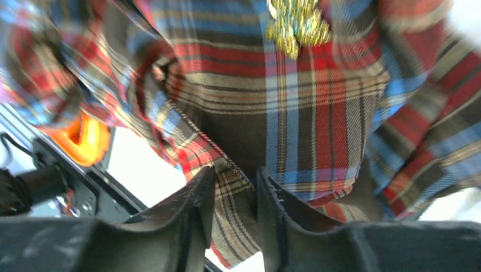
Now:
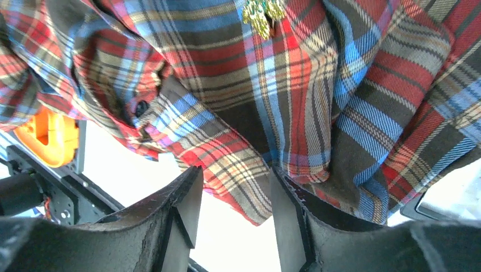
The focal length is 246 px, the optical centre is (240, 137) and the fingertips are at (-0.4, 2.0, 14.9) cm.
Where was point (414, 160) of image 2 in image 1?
[409, 186]
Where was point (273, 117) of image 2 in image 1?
[286, 134]
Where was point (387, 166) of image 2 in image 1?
[388, 188]
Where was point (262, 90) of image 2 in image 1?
[280, 104]
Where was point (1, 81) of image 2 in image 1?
[52, 92]
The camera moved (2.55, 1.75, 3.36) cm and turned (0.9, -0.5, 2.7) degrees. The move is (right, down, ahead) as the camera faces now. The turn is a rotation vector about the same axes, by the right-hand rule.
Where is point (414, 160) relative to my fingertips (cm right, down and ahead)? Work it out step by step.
Same point in image 1: (409, 186)
Lens distortion: small
Without the rotation = (409, 186) rotated by (-0.9, 0.5, -2.7) degrees = (415, 182)
Parallax in y = 182 - 160 = 22 px
Pixels from centre = 182 - 137 = 45 px
Depth = (focal length * move down - pixels from centre * move ahead) / parallax = (246 * 1.75 - 45 * 3.36) / 22 = (430.5 - 151.2) / 22 = 279.3 / 22 = 12.7 cm
Right of the camera = (x - centre x) * depth / focal length = (414 - 240) * 12.7 / 246 = 9.0 cm
Down from the camera = (y - centre y) * depth / focal length = (160 - 137) * 12.7 / 246 = 1.2 cm
Offset = (right, down, depth) - fingertips = (9.0, 1.2, 12.7) - (-0.4, 2.0, 14.9) = (9.4, -0.8, -2.2) cm
Between the fingers? no
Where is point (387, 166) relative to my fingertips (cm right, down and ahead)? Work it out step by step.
Same point in image 1: (388, 188)
Lens distortion: small
Without the rotation = (388, 188) rotated by (-0.9, 0.5, -2.7) degrees = (394, 185)
Parallax in y = 185 - 166 = 19 px
Pixels from centre = 185 - 137 = 48 px
Depth = (focal length * move down - pixels from centre * move ahead) / parallax = (246 * 1.75 - 48 * 3.36) / 19 = (430.5 - 161.28) / 19 = 269.22 / 19 = 14.2 cm
Right of the camera = (x - centre x) * depth / focal length = (387 - 240) * 14.2 / 246 = 8.5 cm
Down from the camera = (y - centre y) * depth / focal length = (166 - 137) * 14.2 / 246 = 1.7 cm
Offset = (right, down, depth) - fingertips = (8.5, 1.7, 14.2) - (-0.4, 2.0, 14.9) = (8.9, -0.3, -0.7) cm
Between the fingers? no
